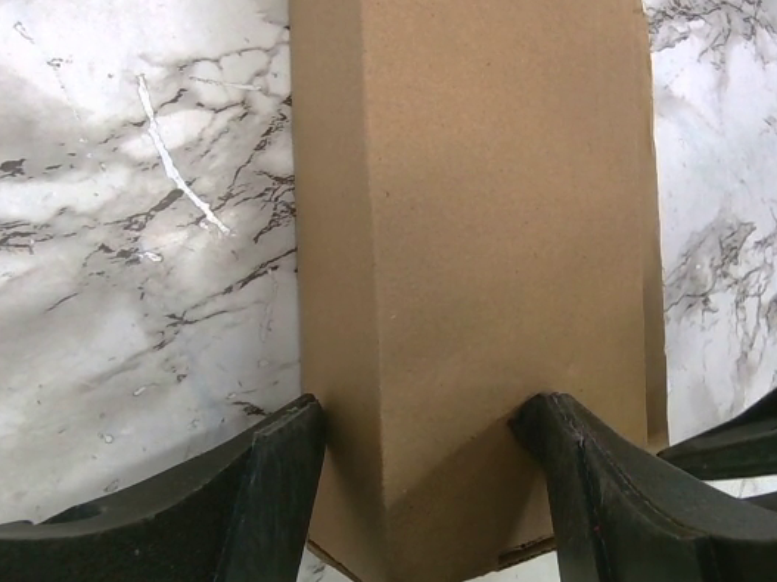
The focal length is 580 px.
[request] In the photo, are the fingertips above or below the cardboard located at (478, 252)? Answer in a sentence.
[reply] The fingertips appear below the cardboard located at (478, 252) in the photo.
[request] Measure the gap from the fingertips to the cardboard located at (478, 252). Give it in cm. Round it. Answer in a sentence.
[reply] The separation between the fingertips and the cardboard located at (478, 252) measures 4 cm.
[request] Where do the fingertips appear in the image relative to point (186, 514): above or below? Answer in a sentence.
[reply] In the image, the fingertips are above point (186, 514).
